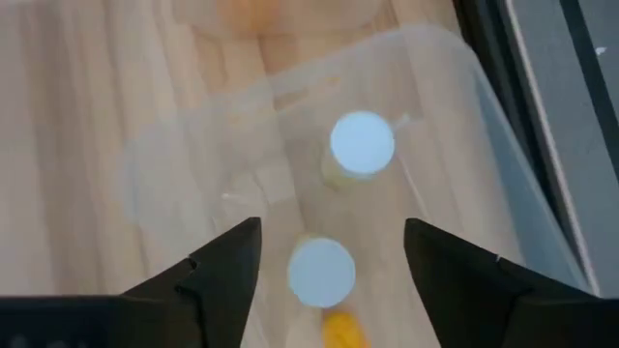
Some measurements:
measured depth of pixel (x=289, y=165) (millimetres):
188
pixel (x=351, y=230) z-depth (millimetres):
186
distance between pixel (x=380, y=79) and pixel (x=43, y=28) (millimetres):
211
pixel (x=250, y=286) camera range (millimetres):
91
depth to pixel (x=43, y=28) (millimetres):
189
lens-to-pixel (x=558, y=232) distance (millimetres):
192
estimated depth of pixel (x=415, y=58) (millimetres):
201
